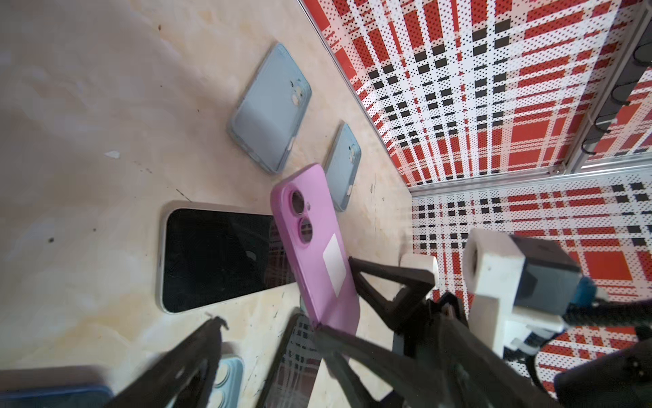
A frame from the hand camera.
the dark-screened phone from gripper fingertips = 5.2 inches
